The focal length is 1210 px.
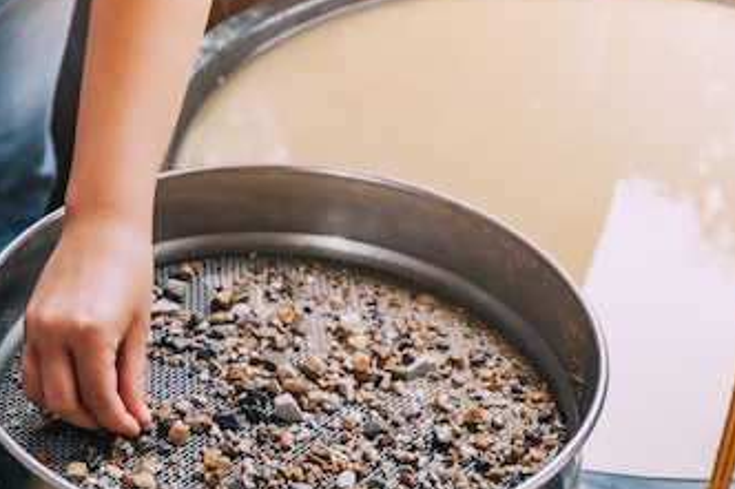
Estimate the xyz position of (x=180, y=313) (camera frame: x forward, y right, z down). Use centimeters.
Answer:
(92, -14, 5)

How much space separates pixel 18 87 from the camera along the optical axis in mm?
1449

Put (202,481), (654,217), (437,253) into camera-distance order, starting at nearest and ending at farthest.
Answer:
1. (202,481)
2. (437,253)
3. (654,217)

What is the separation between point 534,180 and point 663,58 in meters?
0.28

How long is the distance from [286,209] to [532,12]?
636mm

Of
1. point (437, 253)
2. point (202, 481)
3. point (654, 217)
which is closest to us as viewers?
point (202, 481)

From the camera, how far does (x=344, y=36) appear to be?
1451mm

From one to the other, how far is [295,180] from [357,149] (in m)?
0.33

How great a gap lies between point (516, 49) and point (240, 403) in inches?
29.5

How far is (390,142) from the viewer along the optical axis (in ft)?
4.26

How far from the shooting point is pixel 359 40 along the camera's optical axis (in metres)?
1.44

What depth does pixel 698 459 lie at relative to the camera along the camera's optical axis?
39.4 inches

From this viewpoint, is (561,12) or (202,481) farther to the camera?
(561,12)

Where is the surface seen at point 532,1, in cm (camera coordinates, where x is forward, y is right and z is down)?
(153, 20, -30)

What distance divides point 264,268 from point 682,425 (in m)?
0.37

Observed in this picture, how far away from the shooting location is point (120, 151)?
2.81ft

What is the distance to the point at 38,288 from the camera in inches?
31.8

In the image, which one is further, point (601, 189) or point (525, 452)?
point (601, 189)

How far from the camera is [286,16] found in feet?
4.64

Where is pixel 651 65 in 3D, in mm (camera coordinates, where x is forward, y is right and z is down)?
(1438, 324, -204)

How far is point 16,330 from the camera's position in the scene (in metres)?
0.89

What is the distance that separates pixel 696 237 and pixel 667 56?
311 mm

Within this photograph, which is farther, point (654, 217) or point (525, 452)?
point (654, 217)
